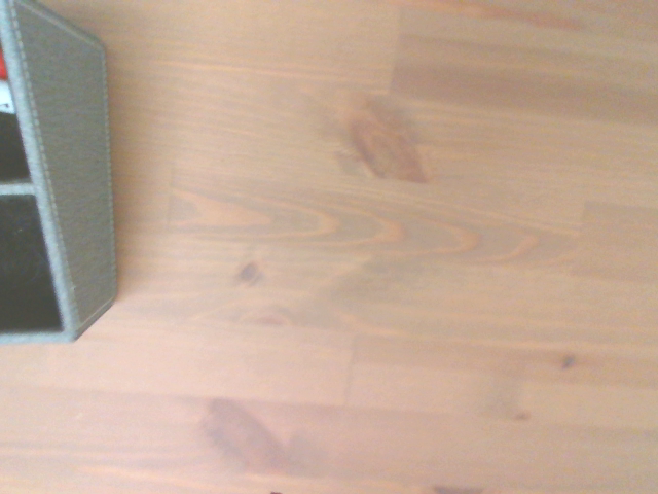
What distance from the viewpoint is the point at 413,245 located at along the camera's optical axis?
37.7 centimetres

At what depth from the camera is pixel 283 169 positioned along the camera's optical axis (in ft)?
1.19

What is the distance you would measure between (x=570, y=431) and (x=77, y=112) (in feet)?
1.14

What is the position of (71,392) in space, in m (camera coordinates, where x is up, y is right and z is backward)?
(-0.089, -0.152, -0.370)

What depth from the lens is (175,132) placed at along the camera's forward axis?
13.89 inches

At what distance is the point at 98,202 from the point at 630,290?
1.056 feet

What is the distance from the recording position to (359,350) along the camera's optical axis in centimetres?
38.4

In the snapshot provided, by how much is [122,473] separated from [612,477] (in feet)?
1.02

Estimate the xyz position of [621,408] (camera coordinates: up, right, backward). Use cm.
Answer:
(-10.8, 18.8, -40.7)

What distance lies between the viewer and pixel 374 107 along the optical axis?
36.1cm

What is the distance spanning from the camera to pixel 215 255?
0.37 m

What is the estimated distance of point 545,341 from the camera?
0.40m

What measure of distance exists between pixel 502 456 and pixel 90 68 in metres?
0.33

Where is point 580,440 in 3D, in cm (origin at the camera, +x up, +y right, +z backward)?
(-12.9, 16.2, -40.8)

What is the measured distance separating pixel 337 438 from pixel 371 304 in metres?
0.09

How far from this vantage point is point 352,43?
1.162ft

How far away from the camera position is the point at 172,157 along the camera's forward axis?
0.35 m
